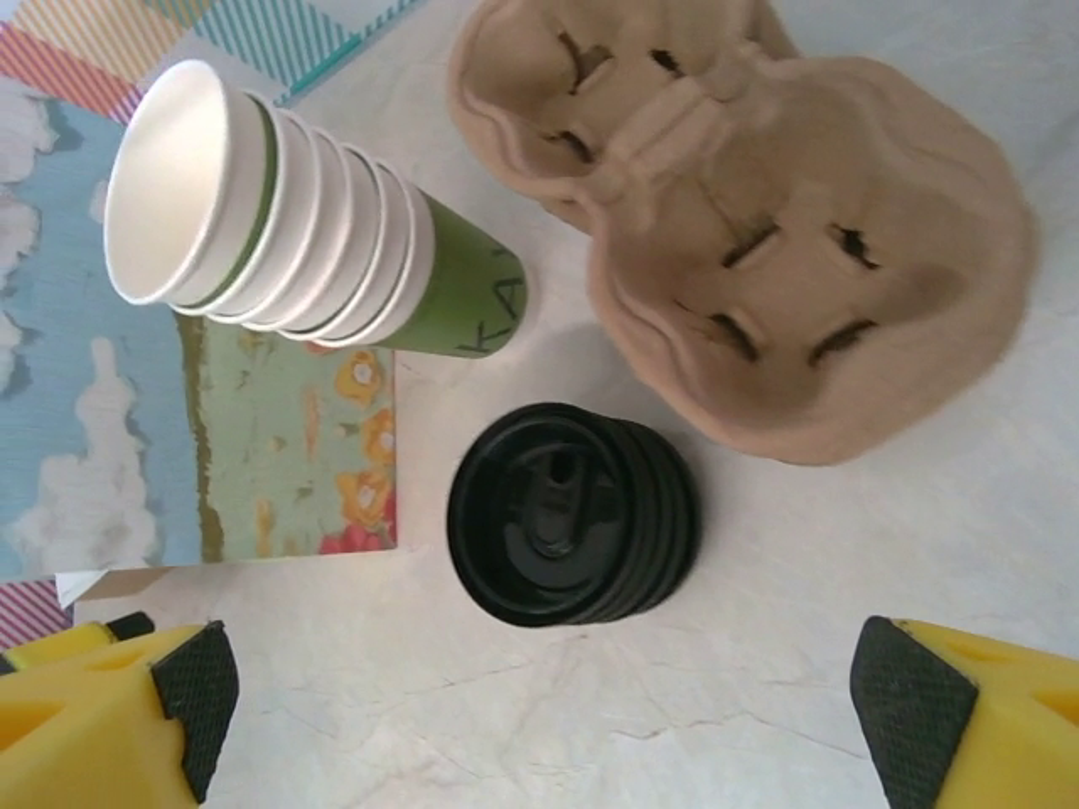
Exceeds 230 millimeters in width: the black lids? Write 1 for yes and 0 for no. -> 0
